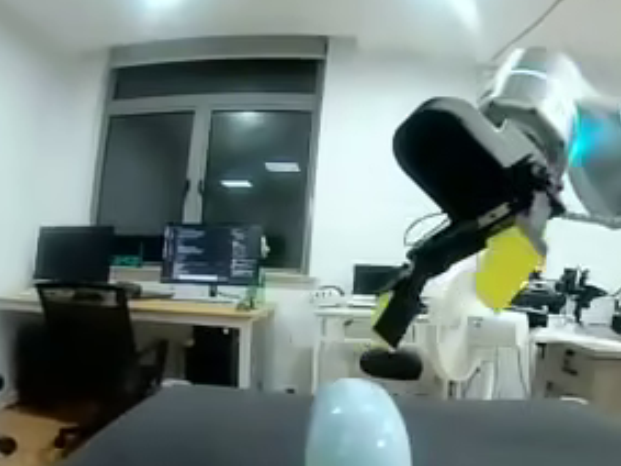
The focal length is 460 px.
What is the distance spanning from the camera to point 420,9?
2.41 metres

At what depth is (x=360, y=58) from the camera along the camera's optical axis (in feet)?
9.44

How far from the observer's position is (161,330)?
2164 millimetres

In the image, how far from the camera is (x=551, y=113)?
331mm

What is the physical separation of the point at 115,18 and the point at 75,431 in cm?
237.8

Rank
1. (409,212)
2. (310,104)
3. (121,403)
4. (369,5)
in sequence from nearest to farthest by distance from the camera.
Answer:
(121,403)
(369,5)
(409,212)
(310,104)

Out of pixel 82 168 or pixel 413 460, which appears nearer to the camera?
pixel 413 460

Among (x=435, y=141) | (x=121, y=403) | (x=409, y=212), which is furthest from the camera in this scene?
(x=409, y=212)

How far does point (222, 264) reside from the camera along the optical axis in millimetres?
2364

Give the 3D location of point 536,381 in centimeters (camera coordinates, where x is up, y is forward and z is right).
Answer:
(-58.3, 165.2, 92.3)

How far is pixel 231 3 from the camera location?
2.48 meters

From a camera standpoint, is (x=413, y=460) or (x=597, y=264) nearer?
(x=413, y=460)

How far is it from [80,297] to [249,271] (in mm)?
883

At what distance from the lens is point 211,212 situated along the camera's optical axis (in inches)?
117.34

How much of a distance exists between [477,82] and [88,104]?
268.8cm

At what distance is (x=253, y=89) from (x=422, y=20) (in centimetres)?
118.5

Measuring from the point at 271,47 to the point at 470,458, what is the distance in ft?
9.72

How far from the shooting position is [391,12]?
248.1 centimetres

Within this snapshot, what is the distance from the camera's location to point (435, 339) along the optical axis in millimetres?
1177

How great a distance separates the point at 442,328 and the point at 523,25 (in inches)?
83.30

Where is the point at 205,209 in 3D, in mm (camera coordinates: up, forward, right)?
(164, 2987, -689)

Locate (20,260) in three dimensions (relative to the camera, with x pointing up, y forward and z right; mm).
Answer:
(-84, 2421, -1770)

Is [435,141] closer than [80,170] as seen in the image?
Yes
